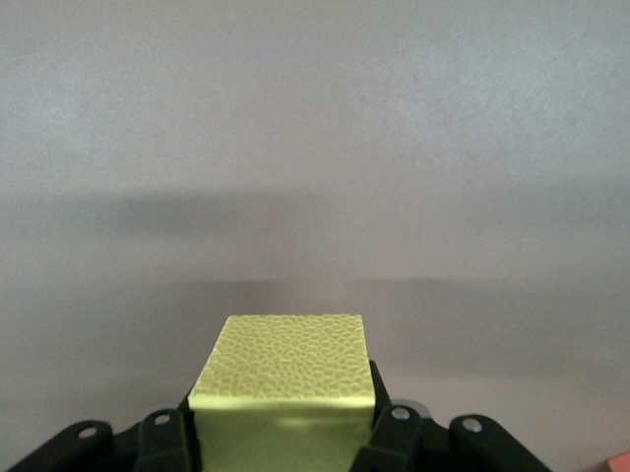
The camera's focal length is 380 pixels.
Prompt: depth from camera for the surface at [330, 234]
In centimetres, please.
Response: 26.5 cm

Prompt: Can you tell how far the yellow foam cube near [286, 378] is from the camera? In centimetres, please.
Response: 12.3 cm

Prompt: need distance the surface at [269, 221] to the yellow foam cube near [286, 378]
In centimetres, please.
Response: 15.5 cm

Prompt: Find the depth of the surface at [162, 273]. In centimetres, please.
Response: 27.7 cm

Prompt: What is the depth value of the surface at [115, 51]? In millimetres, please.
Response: 246 mm

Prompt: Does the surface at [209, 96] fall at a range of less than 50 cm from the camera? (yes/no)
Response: Yes

